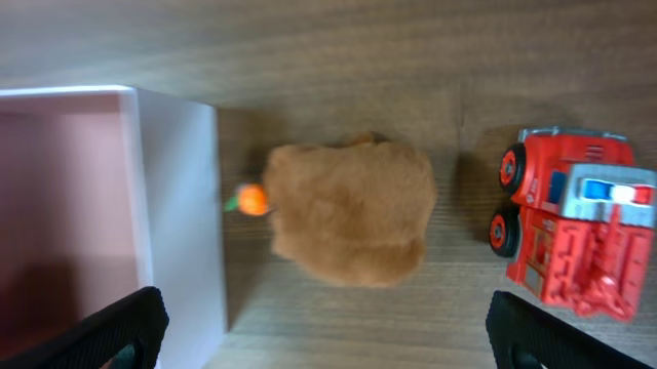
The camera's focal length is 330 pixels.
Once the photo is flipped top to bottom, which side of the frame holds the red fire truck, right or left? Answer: right
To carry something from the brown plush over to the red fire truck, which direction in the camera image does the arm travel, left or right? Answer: right
